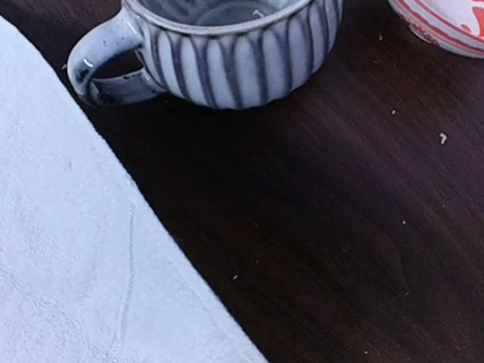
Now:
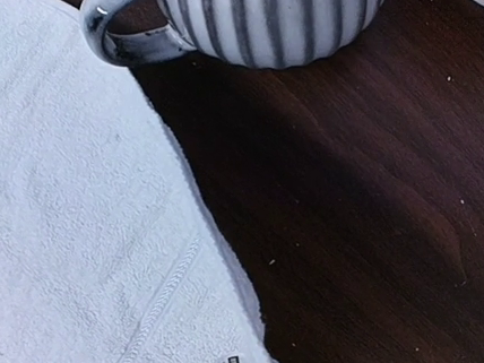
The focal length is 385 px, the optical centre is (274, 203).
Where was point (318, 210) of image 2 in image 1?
[274, 232]
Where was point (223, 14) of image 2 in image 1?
[190, 69]
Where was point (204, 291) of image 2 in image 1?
[176, 303]
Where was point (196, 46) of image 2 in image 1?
[167, 90]
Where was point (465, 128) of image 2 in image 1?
[407, 156]
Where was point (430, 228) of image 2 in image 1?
[374, 246]
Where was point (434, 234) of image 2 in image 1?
[378, 251]
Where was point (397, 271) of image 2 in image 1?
[345, 284]
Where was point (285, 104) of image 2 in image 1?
[245, 139]
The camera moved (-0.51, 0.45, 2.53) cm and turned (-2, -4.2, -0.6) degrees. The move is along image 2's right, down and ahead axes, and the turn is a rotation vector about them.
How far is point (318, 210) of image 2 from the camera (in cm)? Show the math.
In image 1: (274, 232)
Lens distortion: small
Without the rotation = (274, 232) rotated by (2, 4.2, 0.6) degrees = (302, 219)
Parallax in x = 302 - 318 = -16 px
Pixels from centre = 302 - 274 = 28 px
Depth = (focal length * move right - pixels from centre * move ahead) / parallax = (385 * (-0.51) - 28 * 2.53) / (-16) = (-196.35 - 70.84) / (-16) = -267.19 / (-16) = 16.7 cm
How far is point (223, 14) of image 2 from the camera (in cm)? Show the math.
In image 1: (190, 69)
Lens distortion: too large to triangulate
Depth: about 11.2 cm
